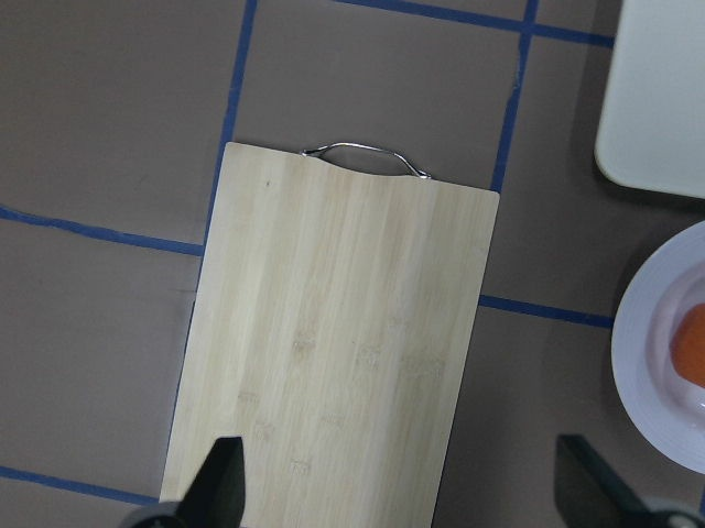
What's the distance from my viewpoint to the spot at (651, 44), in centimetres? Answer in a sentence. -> The camera sees the spot at (651, 44) at a depth of 43.4 centimetres.
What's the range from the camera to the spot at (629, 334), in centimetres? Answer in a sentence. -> The spot at (629, 334) has a depth from the camera of 42.1 centimetres.
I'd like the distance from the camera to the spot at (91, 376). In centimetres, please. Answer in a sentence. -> From the viewpoint of this photo, the spot at (91, 376) is 46.7 centimetres away.
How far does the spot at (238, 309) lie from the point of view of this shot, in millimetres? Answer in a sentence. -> The z-distance from the camera to the spot at (238, 309) is 449 millimetres.
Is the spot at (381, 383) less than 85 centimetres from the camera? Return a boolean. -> True
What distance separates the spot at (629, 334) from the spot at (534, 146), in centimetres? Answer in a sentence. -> A straight line from the spot at (629, 334) to the spot at (534, 146) would be 17.7 centimetres long.
